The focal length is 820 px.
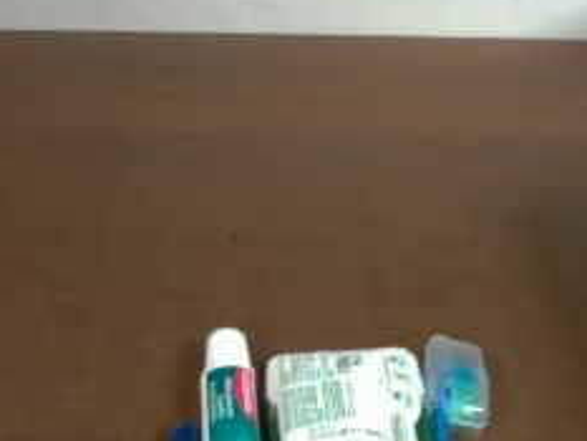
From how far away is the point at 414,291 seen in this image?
0.379m

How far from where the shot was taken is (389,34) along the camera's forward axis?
618 millimetres

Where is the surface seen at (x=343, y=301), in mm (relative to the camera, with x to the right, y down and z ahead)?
(23, 36, 374)

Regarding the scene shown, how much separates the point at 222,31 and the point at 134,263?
280 mm

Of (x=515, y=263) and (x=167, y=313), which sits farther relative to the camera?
(x=515, y=263)

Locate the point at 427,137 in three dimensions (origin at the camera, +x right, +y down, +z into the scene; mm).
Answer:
(81, -51, 496)

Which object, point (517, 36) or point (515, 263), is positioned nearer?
point (515, 263)

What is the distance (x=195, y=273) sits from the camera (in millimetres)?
387

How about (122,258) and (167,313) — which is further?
(122,258)

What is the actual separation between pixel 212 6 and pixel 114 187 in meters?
0.217

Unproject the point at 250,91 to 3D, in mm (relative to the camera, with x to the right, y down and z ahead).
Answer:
(-29, -85, 540)

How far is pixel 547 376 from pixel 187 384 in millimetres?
146

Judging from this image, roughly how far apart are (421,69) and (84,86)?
23.3 centimetres

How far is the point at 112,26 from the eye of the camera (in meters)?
0.617

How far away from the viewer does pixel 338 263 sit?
0.396m

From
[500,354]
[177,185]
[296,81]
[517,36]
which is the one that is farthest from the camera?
[517,36]

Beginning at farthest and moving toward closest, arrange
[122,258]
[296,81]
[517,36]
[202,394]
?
[517,36]
[296,81]
[122,258]
[202,394]

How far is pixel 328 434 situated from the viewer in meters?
0.269

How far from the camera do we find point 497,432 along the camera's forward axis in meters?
0.315

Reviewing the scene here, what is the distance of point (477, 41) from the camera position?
61.5cm

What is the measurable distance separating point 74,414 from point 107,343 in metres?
0.039

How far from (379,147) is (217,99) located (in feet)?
0.383

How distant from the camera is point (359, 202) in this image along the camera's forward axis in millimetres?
436
